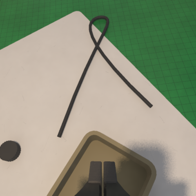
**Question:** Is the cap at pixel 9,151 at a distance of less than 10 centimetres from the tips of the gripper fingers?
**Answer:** Nope

